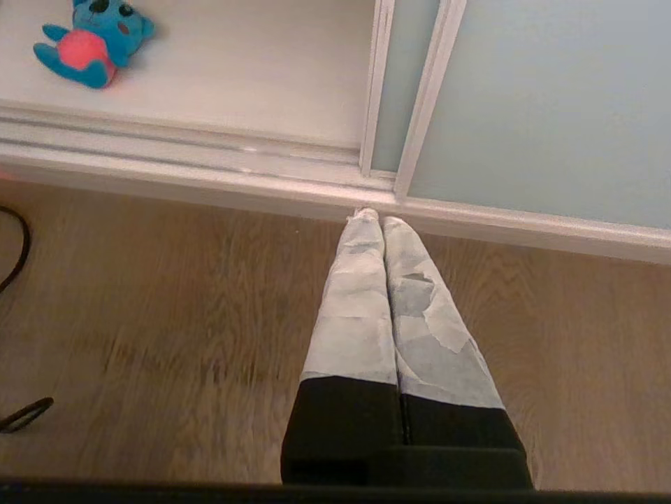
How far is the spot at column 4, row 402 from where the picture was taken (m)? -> 0.662 m
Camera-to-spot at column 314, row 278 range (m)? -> 0.752 m
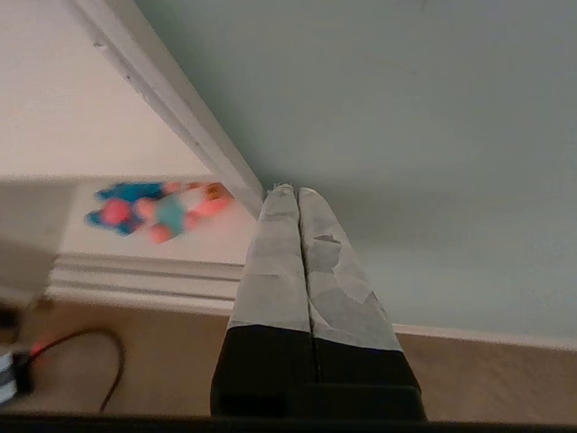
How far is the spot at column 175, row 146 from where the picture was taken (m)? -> 0.375 m
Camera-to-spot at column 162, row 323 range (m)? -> 0.900 m
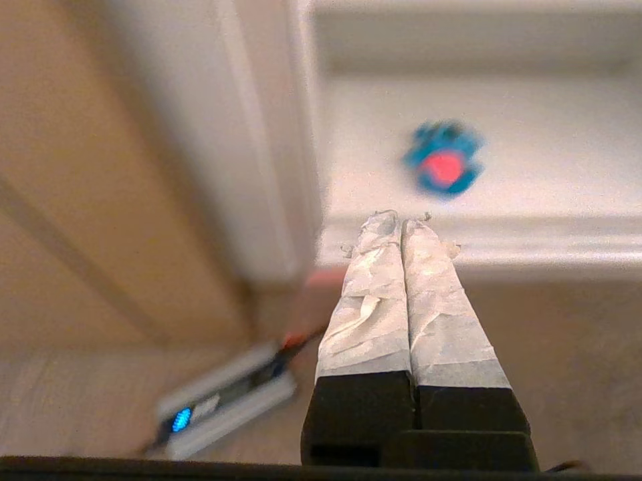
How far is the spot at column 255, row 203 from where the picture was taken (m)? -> 0.637 m
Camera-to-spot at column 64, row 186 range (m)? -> 0.425 m
